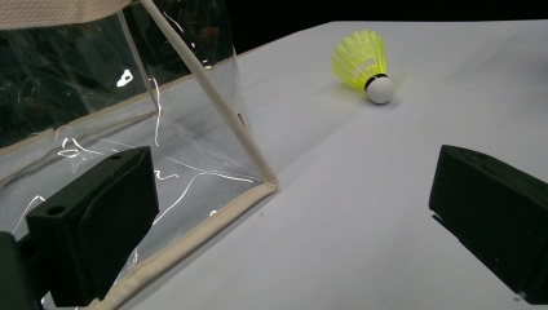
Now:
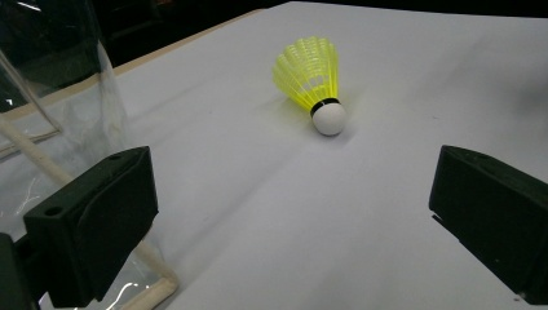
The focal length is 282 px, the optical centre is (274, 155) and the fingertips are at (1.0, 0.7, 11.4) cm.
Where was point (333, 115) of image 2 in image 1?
[384, 85]
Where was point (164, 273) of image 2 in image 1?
[268, 178]
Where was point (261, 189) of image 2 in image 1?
[328, 137]
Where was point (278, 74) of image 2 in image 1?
[337, 61]
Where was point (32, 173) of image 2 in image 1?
[148, 136]
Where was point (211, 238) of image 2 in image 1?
[295, 164]
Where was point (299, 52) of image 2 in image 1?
[354, 41]
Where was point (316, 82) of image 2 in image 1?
[369, 62]
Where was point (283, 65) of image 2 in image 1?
[341, 52]
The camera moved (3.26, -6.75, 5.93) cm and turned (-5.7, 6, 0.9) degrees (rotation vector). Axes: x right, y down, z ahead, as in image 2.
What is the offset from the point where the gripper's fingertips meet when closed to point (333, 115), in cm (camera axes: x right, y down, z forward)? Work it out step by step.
Match in image 1: (384, 85)
Lens distortion: small
With the camera's turn undone = (384, 85) rotated by (5.7, -6, -0.9) degrees = (353, 56)
Shift in y = 56 - 115 = -59 px
Pixels from centre = 56 - 155 = -99 px
Depth = (focal length × move down - pixels from centre × move ahead) / shift = (282 × (-6.75) - (-99) × 5.93) / (-59) = (-1903.5 - (-587.07)) / (-59) = -1316.43 / (-59) = 22.3 cm
Right of the camera = (x - centre x) × depth / focal length = (333 - 274) × 22.3 / 282 = 4.7 cm
Down from the camera = (y - centre y) × depth / focal length = (115 - 155) × 22.3 / 282 = -3.2 cm
From the fingertips = (right, down, depth) - fingertips = (4.7, -3.2, 22.3) - (1.0, 0.7, 11.4) = (3.7, -3.9, 10.9) cm
Is that point where the fingertips would close? no
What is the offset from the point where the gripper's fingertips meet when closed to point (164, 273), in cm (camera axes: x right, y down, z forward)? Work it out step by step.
Match in image 1: (268, 178)
Lens distortion: small
With the camera's turn undone = (268, 178) rotated by (5.7, -6, -0.9) degrees = (238, 150)
Shift in y = 150 - 273 = -123 px
Pixels from centre = 150 - 155 = -5 px
Depth = (focal length × move down - pixels from centre × move ahead) / shift = (282 × (-6.75) - (-5) × 5.93) / (-123) = (-1903.5 - (-29.65)) / (-123) = -1873.85 / (-123) = 15.2 cm
Right of the camera = (x - centre x) × depth / focal length = (164 - 274) × 15.2 / 282 = -5.9 cm
Down from the camera = (y - centre y) × depth / focal length = (273 - 155) × 15.2 / 282 = 6.4 cm
From the fingertips = (right, down, depth) - fingertips = (-5.9, 6.4, 15.2) - (1.0, 0.7, 11.4) = (-6.9, 5.7, 3.8) cm
Is that point where the fingertips would close? no
